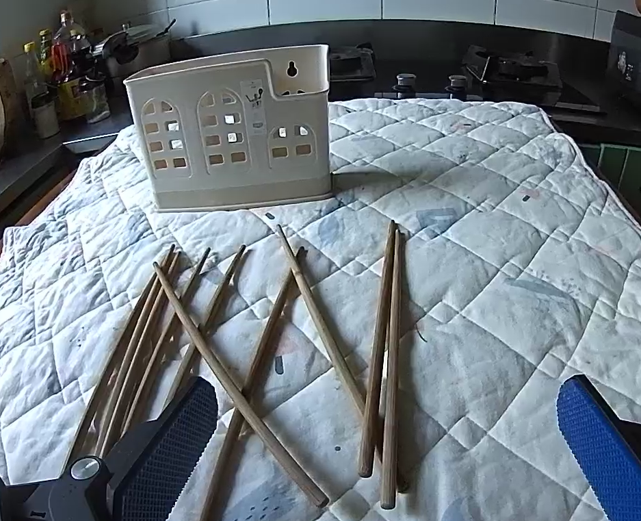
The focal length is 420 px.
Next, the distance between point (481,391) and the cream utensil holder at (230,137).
approx. 302 millimeters
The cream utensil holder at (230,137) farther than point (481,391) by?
approx. 155 millimeters
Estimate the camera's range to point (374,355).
approx. 249 millimeters
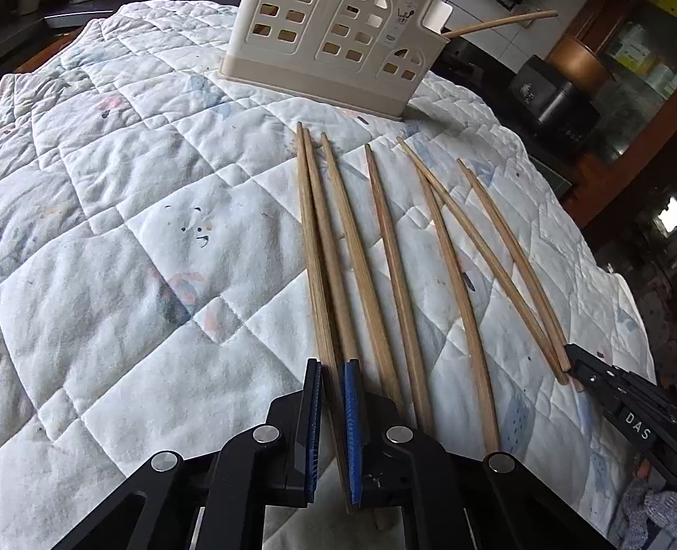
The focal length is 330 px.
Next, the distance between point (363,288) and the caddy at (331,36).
approx. 220 millimeters
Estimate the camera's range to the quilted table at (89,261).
approx. 114 millimeters
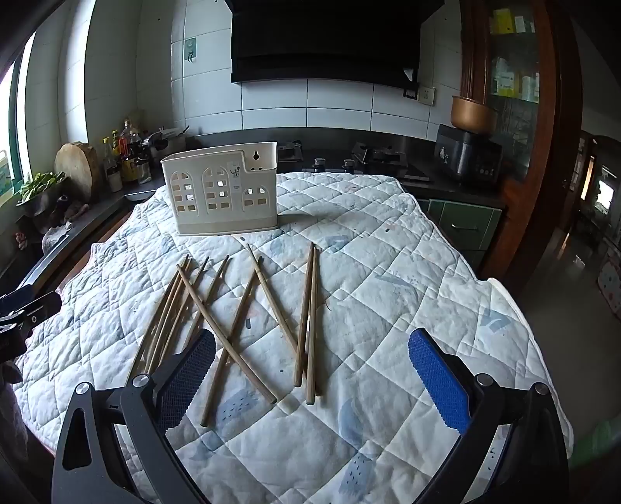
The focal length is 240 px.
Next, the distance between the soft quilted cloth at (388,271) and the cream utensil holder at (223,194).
approx. 283 millimeters
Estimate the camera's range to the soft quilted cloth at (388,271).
approx. 324 millimeters
